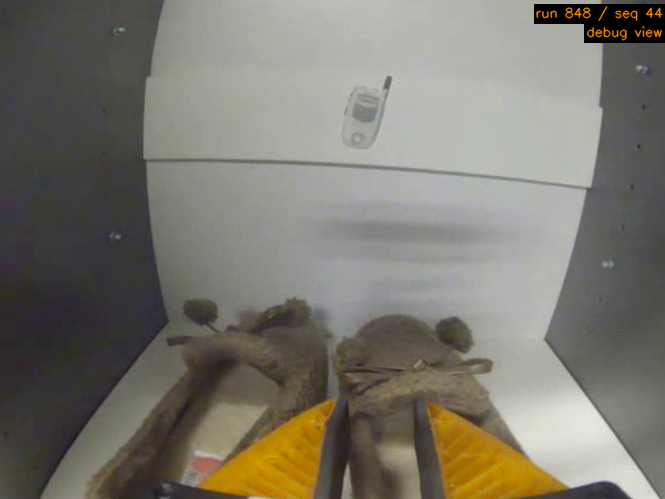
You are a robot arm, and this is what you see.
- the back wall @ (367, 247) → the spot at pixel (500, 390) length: 161 millimeters
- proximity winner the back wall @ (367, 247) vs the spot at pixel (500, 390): the spot at pixel (500, 390)
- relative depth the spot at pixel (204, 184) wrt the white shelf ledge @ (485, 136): 39 millimeters
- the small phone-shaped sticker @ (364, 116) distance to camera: 260 millimeters
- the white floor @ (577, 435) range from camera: 181 millimeters
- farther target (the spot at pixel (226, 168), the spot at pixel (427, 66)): the spot at pixel (226, 168)
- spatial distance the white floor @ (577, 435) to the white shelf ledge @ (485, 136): 251 millimeters
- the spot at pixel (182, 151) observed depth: 286 millimeters
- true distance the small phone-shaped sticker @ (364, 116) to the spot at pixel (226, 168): 115 millimeters
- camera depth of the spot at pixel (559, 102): 236 millimeters
